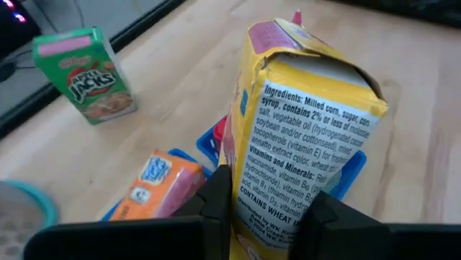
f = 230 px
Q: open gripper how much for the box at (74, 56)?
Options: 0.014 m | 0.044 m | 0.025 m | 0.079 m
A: 0.079 m
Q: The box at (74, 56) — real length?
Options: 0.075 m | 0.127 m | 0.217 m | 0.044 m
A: 0.127 m
